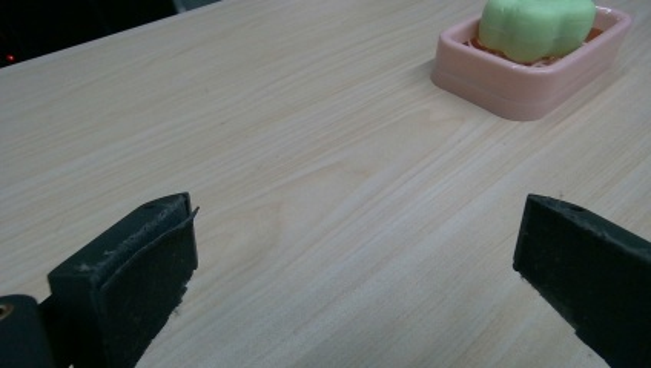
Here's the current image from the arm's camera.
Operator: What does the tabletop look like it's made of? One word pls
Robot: Wood
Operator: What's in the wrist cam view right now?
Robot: A light wood-grain tabletop with a pale green soap in a pink dish near the top right, and two dark gripper jaws at the lower left and right.
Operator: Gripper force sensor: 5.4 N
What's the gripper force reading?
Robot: The gripper force sensor reads 5.4 N.
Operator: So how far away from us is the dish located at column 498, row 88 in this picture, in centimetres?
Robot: About 21.3 cm.
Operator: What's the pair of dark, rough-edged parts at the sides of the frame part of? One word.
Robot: Gripper
